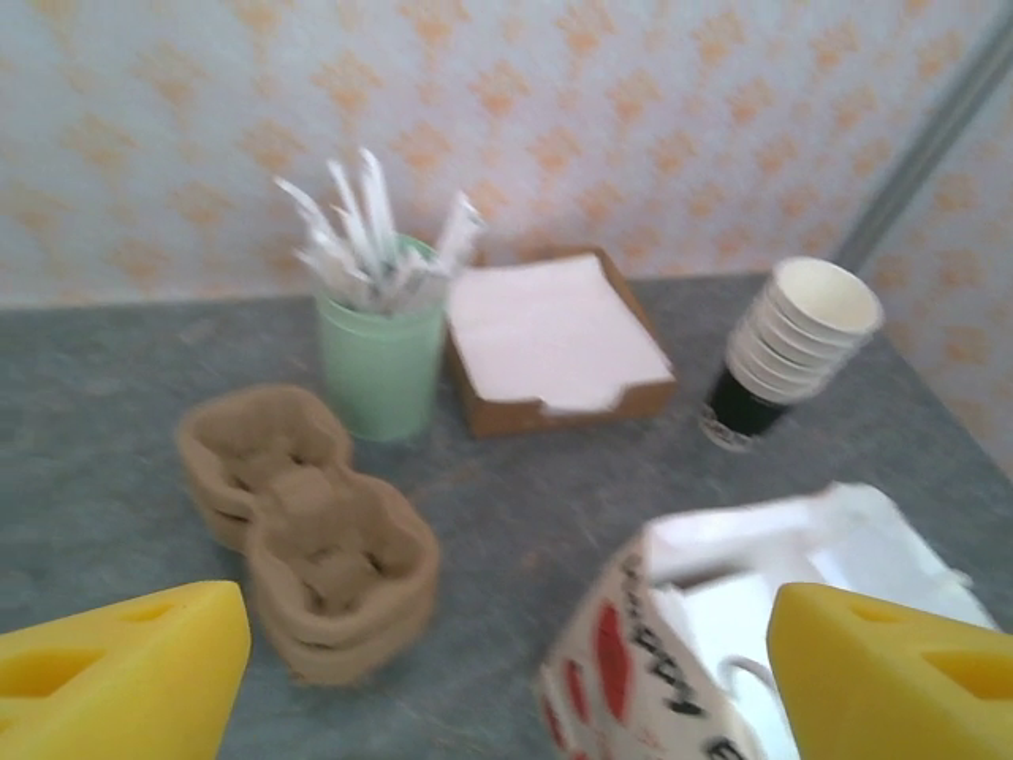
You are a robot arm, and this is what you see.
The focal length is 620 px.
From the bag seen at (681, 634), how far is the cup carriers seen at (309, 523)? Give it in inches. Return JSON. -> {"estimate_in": 10.4}
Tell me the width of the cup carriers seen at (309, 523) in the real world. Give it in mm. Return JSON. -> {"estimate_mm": 101}
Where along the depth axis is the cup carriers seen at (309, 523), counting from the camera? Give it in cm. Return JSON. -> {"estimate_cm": 41.1}
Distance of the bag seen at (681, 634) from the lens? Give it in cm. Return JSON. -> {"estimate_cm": 23.3}
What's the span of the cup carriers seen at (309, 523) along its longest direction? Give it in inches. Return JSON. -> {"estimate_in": 8.8}
